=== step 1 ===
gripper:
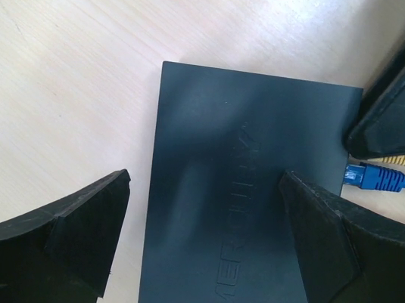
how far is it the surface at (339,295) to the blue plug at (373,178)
71 millimeters.
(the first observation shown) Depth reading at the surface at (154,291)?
167 millimeters.
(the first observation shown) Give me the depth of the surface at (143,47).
174 millimeters.
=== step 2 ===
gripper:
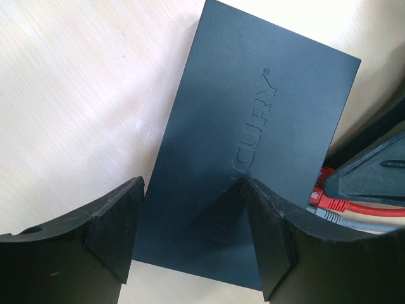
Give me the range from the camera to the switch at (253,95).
140 millimeters.
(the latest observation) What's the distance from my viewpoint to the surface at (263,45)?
137 millimeters.
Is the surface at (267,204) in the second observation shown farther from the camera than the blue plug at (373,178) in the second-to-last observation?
No.
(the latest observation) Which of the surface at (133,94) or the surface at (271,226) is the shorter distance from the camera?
The surface at (271,226).
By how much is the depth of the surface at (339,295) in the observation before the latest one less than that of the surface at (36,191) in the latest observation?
76 millimeters.
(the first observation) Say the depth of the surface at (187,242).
159 millimeters.
